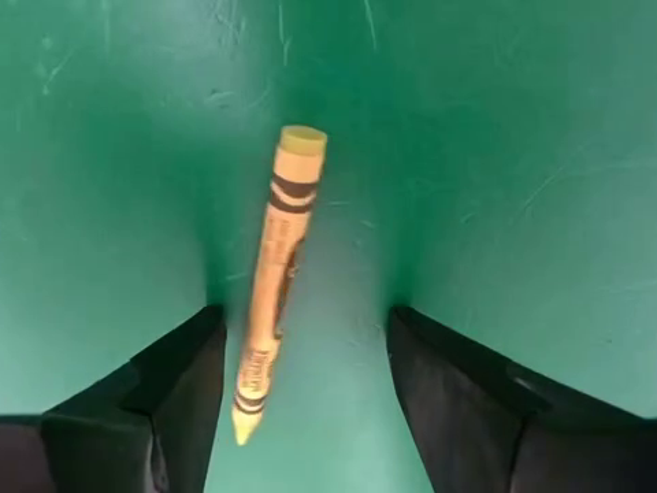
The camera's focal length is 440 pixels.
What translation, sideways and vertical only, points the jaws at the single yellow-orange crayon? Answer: 0.8 cm left, then 1.3 cm up
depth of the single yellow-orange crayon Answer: Around 10.2 cm
